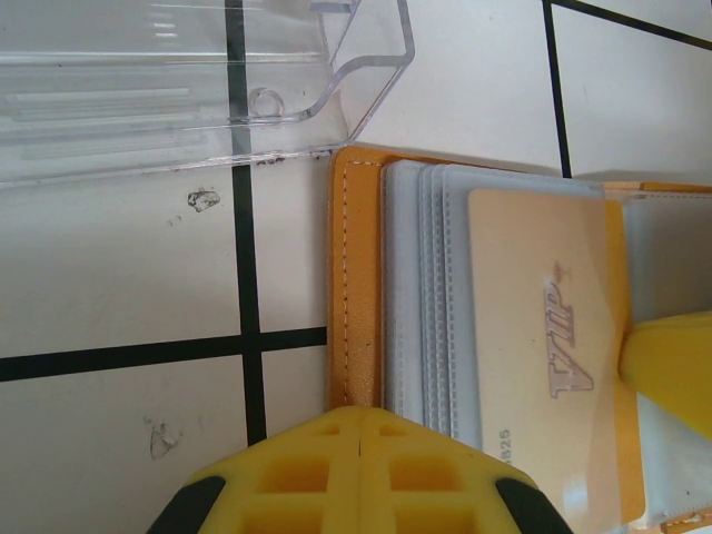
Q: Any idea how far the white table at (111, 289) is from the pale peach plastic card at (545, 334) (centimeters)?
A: Looks like 9.7cm.
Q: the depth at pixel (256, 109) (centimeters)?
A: About 9.6cm from the camera.
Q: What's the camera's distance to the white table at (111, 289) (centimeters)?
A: Its depth is about 8.2cm.
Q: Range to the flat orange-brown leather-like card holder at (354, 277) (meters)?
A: Approximately 0.095m.
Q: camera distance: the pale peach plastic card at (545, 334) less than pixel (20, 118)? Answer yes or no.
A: no
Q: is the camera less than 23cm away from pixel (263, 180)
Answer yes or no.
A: yes
